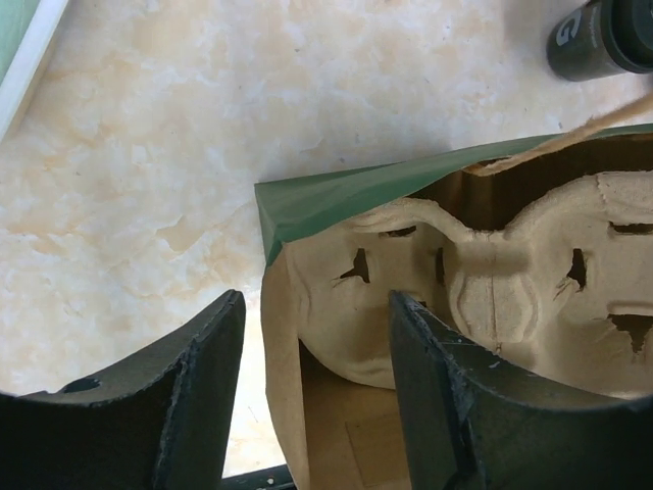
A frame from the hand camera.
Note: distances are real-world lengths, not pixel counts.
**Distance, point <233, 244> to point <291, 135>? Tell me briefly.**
Just about 11.6 centimeters.

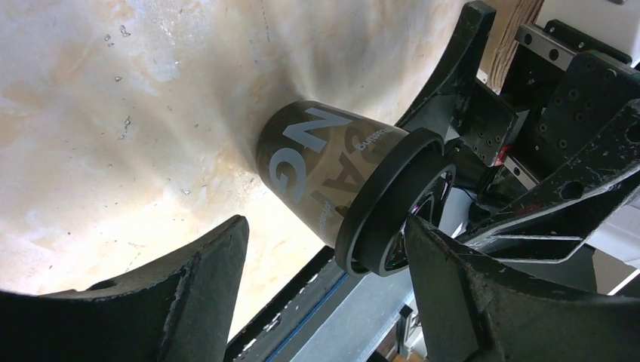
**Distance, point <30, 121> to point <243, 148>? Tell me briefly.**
Just about 10.2 centimeters.

